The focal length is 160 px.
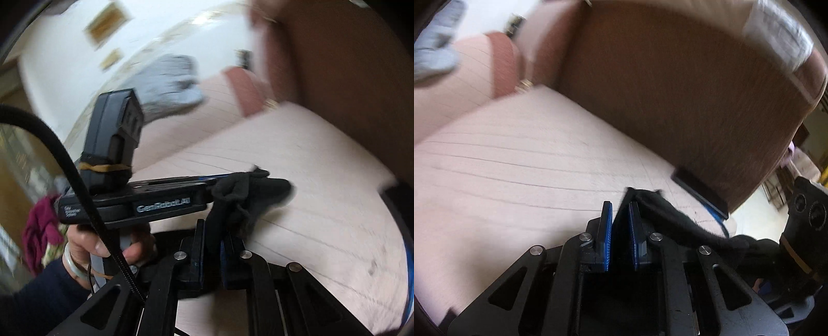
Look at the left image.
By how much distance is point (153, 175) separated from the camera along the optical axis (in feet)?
1.88

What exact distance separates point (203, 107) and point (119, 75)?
0.67m

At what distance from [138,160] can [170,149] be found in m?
0.20

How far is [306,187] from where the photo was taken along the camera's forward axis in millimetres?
216

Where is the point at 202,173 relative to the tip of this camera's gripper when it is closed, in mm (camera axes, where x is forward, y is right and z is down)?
(272, -16, -59)

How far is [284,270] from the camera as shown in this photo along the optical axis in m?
0.07

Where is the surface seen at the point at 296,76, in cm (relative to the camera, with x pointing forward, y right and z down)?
(42.2, 32.5, -39.2)

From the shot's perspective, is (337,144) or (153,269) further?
(337,144)

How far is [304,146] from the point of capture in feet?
0.94

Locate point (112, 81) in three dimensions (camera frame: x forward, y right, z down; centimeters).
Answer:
(72.6, -61.4, -64.9)

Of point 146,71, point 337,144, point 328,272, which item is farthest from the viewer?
point 146,71

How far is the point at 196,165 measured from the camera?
45.6 centimetres

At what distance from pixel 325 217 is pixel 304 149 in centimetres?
16.8

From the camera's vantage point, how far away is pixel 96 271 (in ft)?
0.35

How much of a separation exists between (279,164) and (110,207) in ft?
0.95

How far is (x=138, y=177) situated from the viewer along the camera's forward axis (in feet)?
2.13

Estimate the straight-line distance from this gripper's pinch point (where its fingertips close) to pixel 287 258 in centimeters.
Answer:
11.0

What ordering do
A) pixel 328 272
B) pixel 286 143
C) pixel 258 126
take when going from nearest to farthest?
pixel 328 272, pixel 286 143, pixel 258 126

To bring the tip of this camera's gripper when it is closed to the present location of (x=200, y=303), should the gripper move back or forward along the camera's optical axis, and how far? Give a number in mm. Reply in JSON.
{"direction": "forward", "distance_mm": 29}

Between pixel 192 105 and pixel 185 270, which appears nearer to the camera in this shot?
pixel 185 270

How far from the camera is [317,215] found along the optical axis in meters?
0.17

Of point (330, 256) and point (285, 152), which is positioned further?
point (285, 152)

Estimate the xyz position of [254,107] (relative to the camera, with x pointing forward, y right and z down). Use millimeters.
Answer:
(533, 175, -284)

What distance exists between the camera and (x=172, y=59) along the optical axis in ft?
1.91

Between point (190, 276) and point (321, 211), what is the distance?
0.637 ft

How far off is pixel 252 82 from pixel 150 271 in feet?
2.17

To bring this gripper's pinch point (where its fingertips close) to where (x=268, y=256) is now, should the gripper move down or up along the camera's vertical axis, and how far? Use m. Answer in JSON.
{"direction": "down", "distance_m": 0.055}
